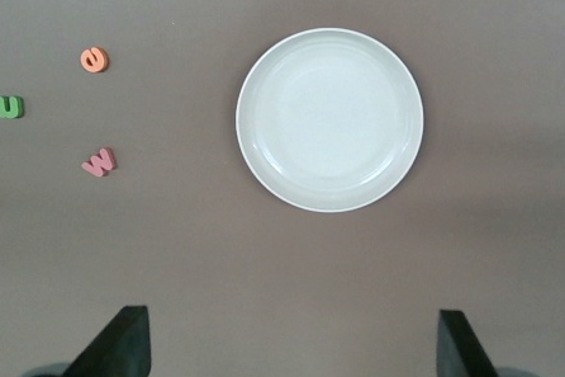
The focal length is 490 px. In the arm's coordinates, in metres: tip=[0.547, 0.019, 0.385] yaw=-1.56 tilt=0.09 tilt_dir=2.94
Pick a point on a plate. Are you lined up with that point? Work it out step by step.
Plate: pixel (328, 104)
Spot straight below the gripper: (322, 125)
Gap right in the picture ≈ 0.006 m
Gap up in the picture ≈ 0.023 m
Picture right, in the arm's axes = (cos(yaw), sin(yaw)) = (cos(-1.56), sin(-1.56)) = (0.011, -1.000)
Picture up, in the arm's axes = (-sin(yaw), cos(yaw)) = (1.000, 0.011)
Move = gap right · picture right + gap up · picture up = 0.006 · (0.011, -1.000) + 0.023 · (1.000, 0.011) = (0.023, -0.006) m
Goal = tip + move = (0.547, 0.019) + (0.023, -0.006) = (0.570, 0.013) m
Length of the move = √(0.023² + (-0.006)²) = 0.024 m
Lined up (within 0.02 m)? 0.024 ≥ 0.02, so no
